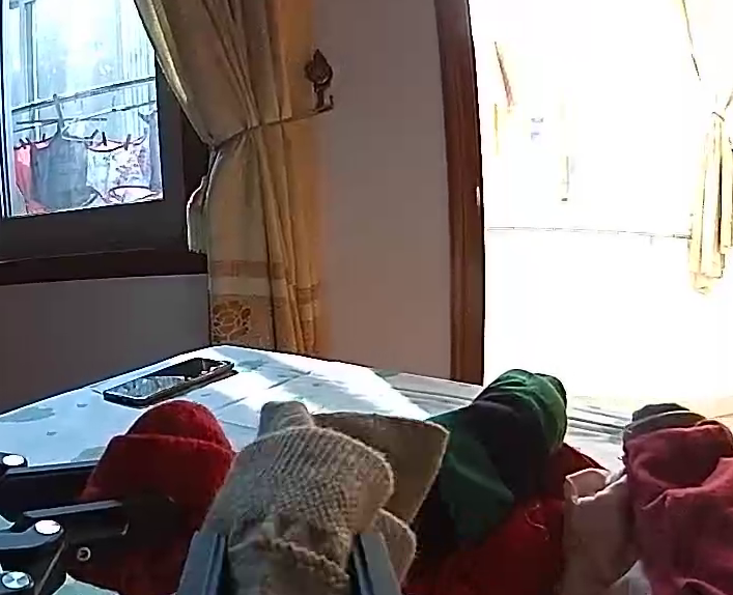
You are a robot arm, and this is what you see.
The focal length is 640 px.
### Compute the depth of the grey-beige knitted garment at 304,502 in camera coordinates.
about 110 millimetres

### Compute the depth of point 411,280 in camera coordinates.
about 1250 millimetres

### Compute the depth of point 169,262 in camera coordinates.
about 1273 millimetres

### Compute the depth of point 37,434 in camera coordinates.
about 550 millimetres

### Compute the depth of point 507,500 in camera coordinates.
about 281 millimetres

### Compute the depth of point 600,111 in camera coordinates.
about 2597 millimetres

